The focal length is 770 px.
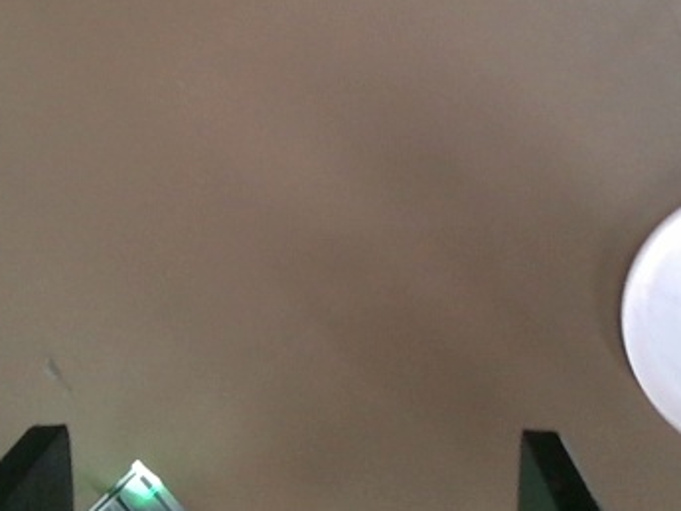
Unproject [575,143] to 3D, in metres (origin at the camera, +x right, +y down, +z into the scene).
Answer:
(0.158, -0.076, 0.507)

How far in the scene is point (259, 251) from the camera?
611mm

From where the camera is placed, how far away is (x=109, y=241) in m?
0.66

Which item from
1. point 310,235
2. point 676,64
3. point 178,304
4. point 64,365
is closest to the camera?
point 676,64

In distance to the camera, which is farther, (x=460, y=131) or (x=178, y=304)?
(x=178, y=304)

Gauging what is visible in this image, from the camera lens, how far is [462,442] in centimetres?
59.0

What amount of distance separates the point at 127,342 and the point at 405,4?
374mm

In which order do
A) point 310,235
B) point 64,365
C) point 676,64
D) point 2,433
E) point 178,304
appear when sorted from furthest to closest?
point 2,433, point 64,365, point 178,304, point 310,235, point 676,64

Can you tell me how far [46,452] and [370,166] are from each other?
43.8cm

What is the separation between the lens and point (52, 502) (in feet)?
0.48

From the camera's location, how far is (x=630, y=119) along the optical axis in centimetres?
49.1

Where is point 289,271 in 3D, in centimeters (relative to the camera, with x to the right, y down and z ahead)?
(-4.0, 1.1, 60.5)

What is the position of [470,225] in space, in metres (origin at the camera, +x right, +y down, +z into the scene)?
(0.093, -0.022, 0.546)

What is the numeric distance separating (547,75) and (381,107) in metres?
0.12

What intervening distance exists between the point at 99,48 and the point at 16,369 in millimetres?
315

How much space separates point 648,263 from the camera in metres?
0.50

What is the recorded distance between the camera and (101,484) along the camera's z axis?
0.72 metres

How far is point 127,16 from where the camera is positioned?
60.1cm

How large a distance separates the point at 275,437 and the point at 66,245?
0.25 meters

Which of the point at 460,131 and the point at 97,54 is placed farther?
the point at 97,54

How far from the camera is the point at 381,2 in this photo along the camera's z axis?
20.77 inches

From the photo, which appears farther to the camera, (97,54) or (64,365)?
(64,365)

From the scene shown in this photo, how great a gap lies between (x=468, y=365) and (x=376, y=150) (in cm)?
17.2
